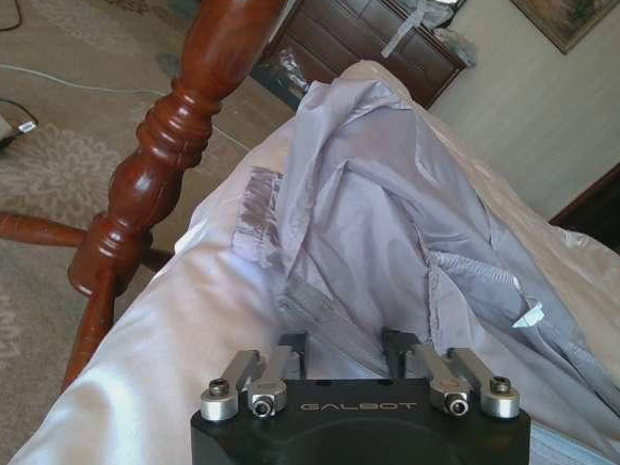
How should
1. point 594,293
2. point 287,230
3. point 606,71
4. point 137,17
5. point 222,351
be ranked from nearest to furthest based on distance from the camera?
point 222,351 < point 287,230 < point 594,293 < point 137,17 < point 606,71

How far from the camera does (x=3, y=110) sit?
3.779 feet

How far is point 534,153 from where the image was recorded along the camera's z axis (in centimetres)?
348.3

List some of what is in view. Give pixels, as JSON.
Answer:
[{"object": "folded cloth", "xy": [385, 209]}]

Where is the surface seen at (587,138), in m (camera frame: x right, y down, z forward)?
(2.260, -0.770, 3.359)

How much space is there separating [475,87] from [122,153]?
9.557ft

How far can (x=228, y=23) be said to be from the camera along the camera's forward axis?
0.558 metres

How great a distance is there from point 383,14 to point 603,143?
2.112 m

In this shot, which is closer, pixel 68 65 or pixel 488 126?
pixel 68 65

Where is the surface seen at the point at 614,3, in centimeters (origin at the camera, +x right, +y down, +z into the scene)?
(215.3, -162.0, 294.9)

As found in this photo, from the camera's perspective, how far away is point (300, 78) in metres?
3.037

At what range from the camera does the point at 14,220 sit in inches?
31.68

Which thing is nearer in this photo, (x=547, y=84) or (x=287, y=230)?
(x=287, y=230)

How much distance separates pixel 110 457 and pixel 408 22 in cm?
307.5

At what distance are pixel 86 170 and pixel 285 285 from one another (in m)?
1.157

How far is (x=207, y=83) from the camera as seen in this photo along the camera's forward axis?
1.976 feet

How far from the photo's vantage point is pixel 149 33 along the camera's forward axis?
2232 millimetres

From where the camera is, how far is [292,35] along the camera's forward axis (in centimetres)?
294.9
